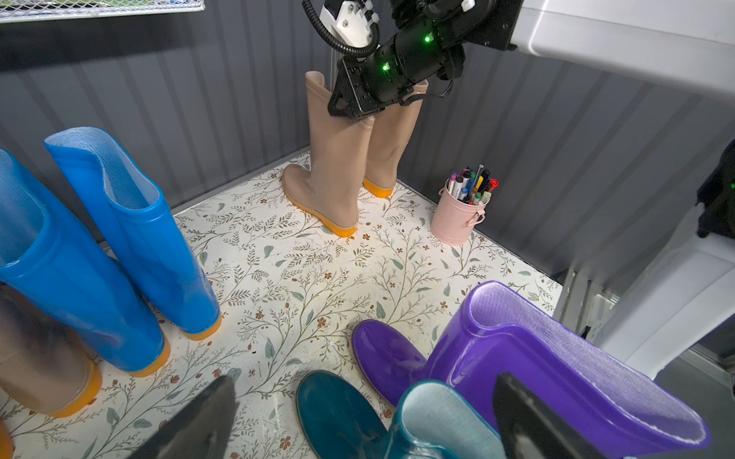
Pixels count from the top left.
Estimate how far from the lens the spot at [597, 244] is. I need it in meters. Depth: 0.570 m.
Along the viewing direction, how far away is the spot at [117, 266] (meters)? About 0.321 m from the camera.
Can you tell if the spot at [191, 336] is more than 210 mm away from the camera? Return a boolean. true
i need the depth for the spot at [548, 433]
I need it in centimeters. I'd estimate 6.8 cm.
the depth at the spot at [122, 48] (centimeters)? Maybe 41.7 cm.
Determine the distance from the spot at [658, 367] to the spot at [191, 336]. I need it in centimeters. roughly 57.9 cm
